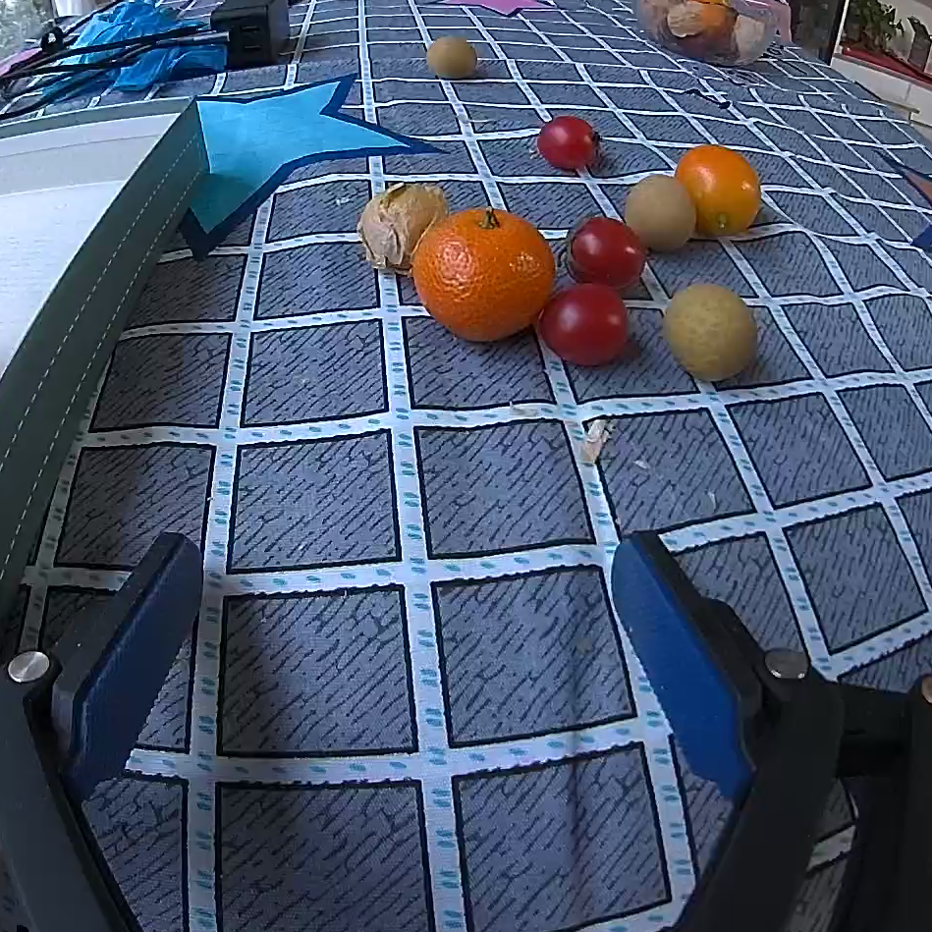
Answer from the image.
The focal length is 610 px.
distance from the orange @ (481, 267) to the tan fruit @ (711, 334) is roughly 6.3 cm
The orange @ (481, 267) has a width of 3.6 cm.
The estimated depth of the orange @ (481, 267) from the camera is 14.6 cm.
The tan fruit @ (711, 334) has a depth from the camera of 14.2 cm.
